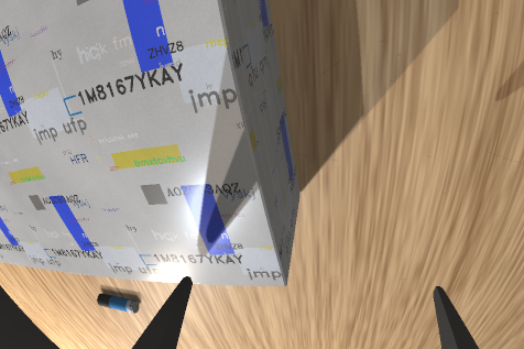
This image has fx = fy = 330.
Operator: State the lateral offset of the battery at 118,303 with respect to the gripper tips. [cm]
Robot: 20.4 left
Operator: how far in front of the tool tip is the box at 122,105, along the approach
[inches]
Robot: 0.4
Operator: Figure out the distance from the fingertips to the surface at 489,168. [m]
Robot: 0.132
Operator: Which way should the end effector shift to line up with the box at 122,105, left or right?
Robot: left
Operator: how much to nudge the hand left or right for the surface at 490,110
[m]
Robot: 0.096 right
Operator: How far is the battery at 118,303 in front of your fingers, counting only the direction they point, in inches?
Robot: 3.0
